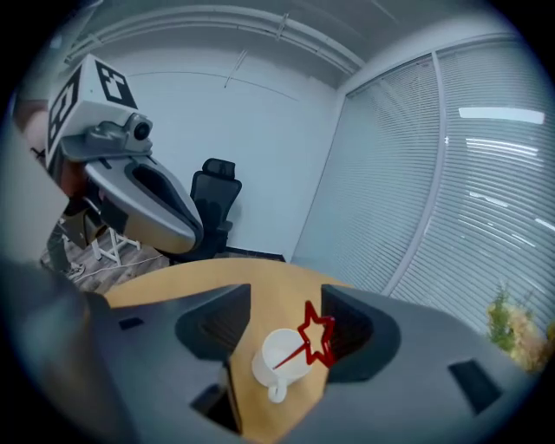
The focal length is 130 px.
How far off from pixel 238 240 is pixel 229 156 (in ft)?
3.289

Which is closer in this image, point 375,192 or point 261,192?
point 375,192

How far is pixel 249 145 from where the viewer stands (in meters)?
1.305

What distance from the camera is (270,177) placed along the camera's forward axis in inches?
57.28

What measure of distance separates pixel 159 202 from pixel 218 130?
1.574 meters

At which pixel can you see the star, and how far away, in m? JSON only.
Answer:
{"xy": [316, 334], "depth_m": 0.255}

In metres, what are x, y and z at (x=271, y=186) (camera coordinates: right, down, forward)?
(-0.101, -0.397, 1.488)

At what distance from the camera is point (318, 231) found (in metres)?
1.246

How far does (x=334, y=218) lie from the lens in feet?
3.536

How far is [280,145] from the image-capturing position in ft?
4.499

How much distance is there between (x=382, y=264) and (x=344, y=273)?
11.67 inches

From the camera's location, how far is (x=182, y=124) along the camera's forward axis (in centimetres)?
105.2

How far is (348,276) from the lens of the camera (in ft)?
2.638

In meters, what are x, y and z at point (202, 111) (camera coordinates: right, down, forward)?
(-0.857, -1.195, 1.064)

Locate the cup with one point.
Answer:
(282,354)

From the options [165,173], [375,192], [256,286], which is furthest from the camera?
[375,192]

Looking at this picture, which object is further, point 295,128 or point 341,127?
point 295,128

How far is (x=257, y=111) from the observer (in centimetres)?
120.4

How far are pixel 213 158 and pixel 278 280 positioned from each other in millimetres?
1260
